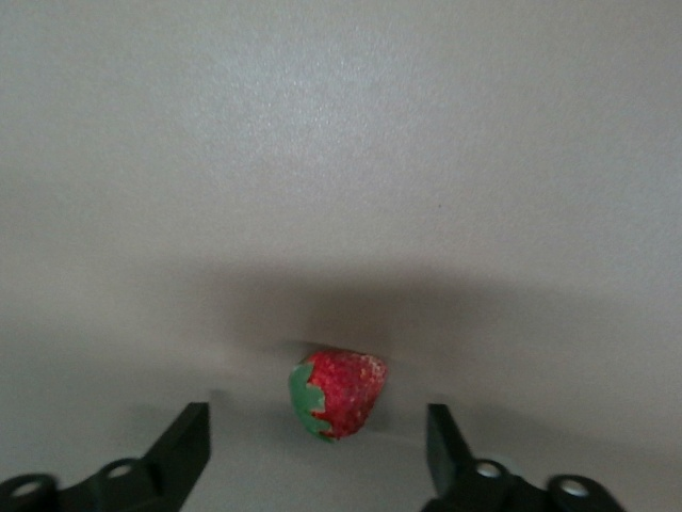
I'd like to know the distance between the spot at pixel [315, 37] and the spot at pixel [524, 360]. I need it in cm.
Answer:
~14.2 centimeters.
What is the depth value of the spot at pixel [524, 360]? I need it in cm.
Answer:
~15.9 centimeters.
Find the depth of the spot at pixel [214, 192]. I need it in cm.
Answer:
~15.3 centimeters.
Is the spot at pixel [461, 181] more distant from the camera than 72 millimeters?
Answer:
Yes.
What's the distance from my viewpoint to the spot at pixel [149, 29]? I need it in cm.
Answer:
~14.5 centimeters.
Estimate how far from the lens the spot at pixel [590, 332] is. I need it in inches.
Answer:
~6.2 inches.
